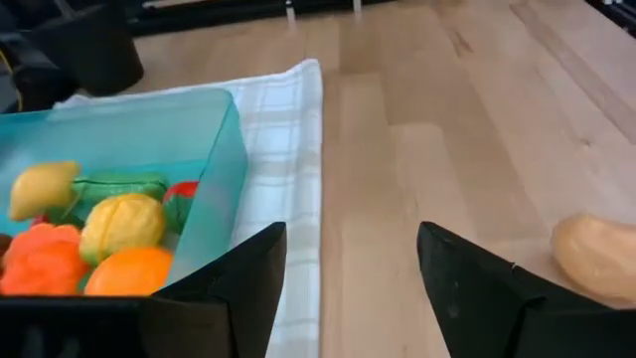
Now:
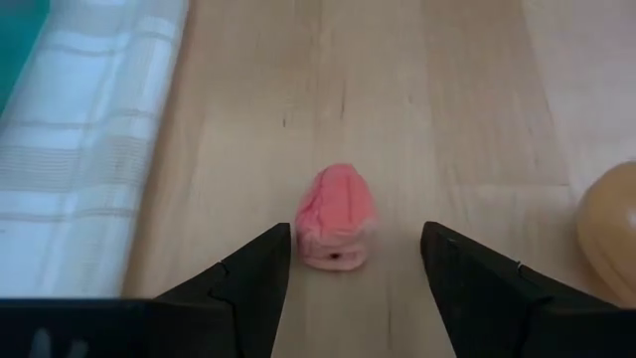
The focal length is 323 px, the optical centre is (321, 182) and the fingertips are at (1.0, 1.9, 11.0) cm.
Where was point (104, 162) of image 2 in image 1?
[299, 238]
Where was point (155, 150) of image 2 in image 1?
[321, 232]
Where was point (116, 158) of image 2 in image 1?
[306, 236]
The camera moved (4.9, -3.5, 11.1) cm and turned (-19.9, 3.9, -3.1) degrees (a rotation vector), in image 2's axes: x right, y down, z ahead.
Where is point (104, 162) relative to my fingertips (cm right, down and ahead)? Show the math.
Match in image 1: (299, 238)
Lens distortion: small
With the camera's turn undone = (299, 238) rotated by (19.9, -3.9, 3.1) degrees = (277, 123)
Disparity in x = 277 - 104 = 173 px
Pixels from centre = 277 - 321 = -44 px
Depth = (focal length * move right - pixels from centre * move ahead) / disparity = (323 * 4.9 - (-44) * 11.1) / 173 = (1582.7 - (-488.4)) / 173 = 2071.1 / 173 = 12.0 cm
Right of the camera = (x - centre x) * depth / focal length = (104 - 321) * 12.0 / 323 = -8.1 cm
Down from the camera = (y - centre y) * depth / focal length = (162 - 182) * 12.0 / 323 = -0.7 cm
Offset = (right, down, depth) - fingertips = (-8.1, -0.7, 12.0) - (1.0, 1.9, 11.0) = (-9.1, -2.6, 1.0) cm
Between the fingers? no
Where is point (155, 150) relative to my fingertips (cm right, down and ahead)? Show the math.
Match in image 1: (321, 232)
Lens distortion: small
With the camera's turn undone = (321, 232) rotated by (19.9, -3.9, 3.1) degrees = (299, 118)
Disparity in x = 299 - 155 = 144 px
Pixels from centre = 299 - 321 = -22 px
Depth = (focal length * move right - pixels from centre * move ahead) / disparity = (323 * 4.9 - (-22) * 11.1) / 144 = (1582.7 - (-244.2)) / 144 = 1826.9 / 144 = 12.7 cm
Right of the camera = (x - centre x) * depth / focal length = (155 - 321) * 12.7 / 323 = -6.5 cm
Down from the camera = (y - centre y) * depth / focal length = (150 - 182) * 12.7 / 323 = -1.3 cm
Offset = (right, down, depth) - fingertips = (-6.5, -1.3, 12.7) - (1.0, 1.9, 11.0) = (-7.5, -3.2, 1.7) cm
Between the fingers? no
